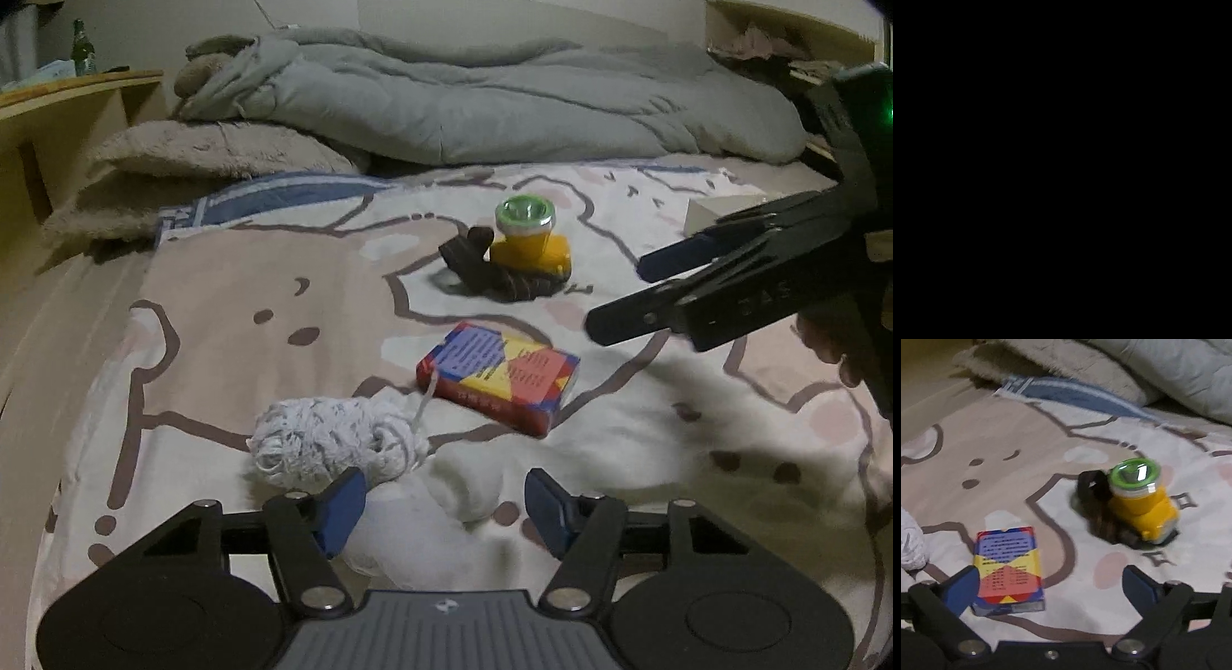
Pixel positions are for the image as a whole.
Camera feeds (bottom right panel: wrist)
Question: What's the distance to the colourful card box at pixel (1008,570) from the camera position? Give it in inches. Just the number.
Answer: 9.0

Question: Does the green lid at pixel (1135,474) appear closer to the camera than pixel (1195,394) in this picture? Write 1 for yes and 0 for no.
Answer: 1

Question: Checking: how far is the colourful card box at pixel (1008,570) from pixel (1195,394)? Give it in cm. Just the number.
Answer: 52.0

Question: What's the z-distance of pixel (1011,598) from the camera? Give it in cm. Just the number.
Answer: 20.6

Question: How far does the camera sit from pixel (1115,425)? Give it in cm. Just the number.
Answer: 44.3

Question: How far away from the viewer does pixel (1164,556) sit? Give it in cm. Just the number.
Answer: 25.7

